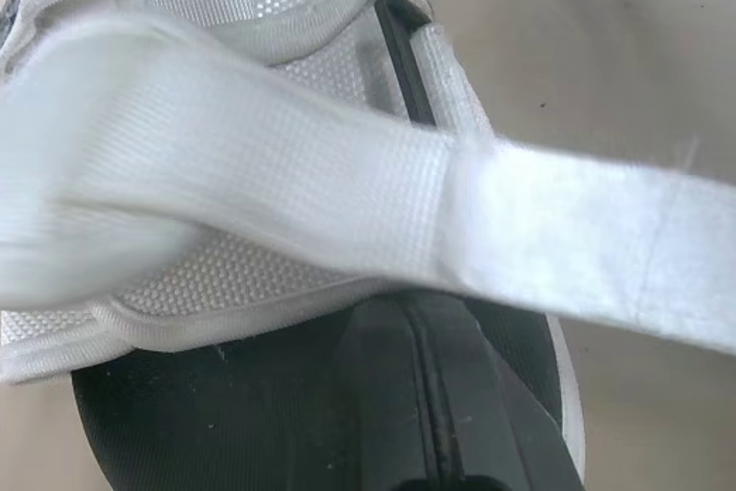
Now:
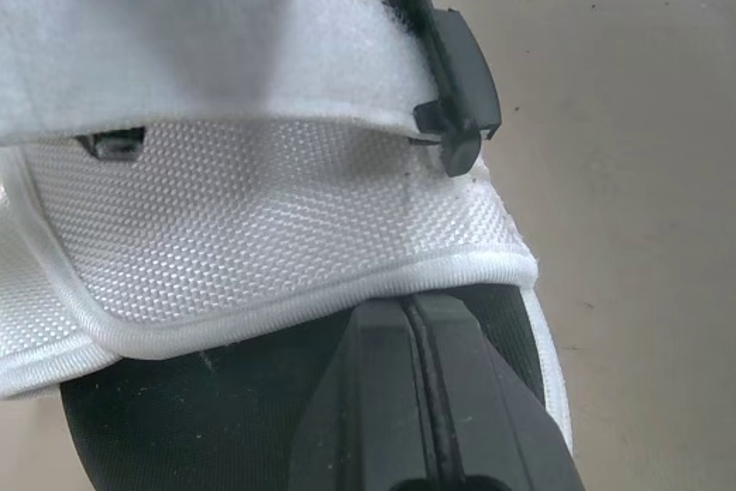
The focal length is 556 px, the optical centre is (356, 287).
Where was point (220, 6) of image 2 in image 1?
moved
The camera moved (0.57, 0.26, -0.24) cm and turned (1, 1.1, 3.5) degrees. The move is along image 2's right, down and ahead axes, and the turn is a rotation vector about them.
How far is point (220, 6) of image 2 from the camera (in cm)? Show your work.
Same point in image 1: it moved, so can't triangulate
Depth by eye ≈ 6.8 cm
